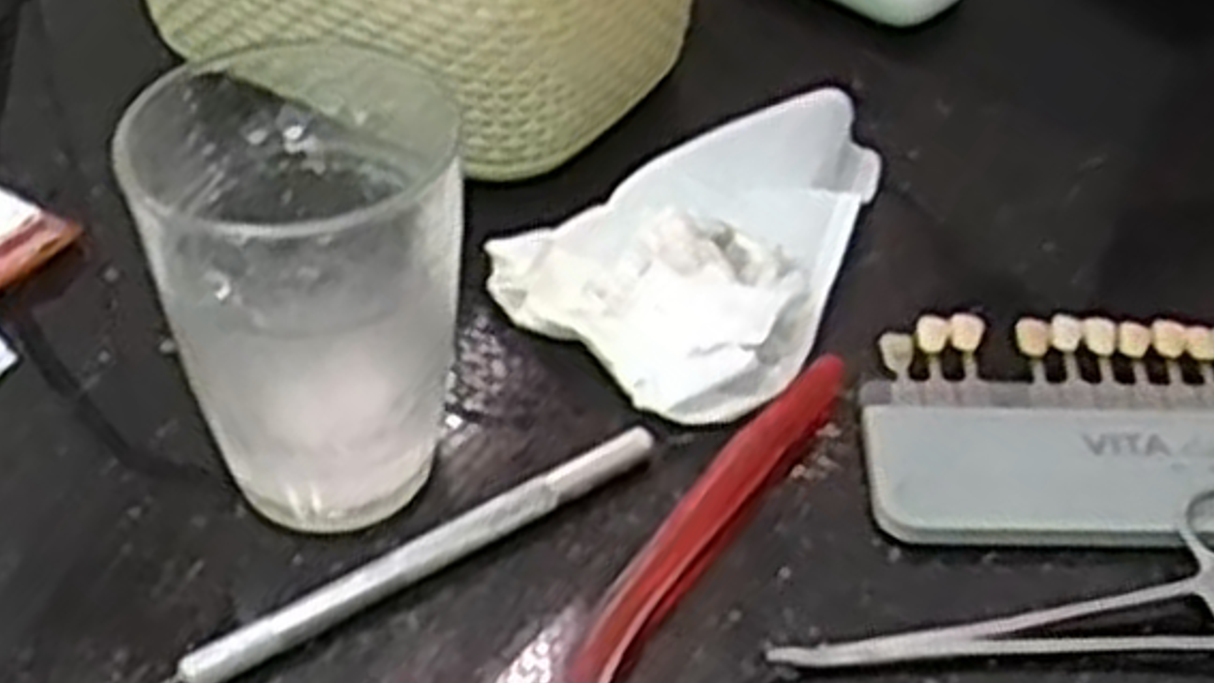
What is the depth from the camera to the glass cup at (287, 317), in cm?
37.0
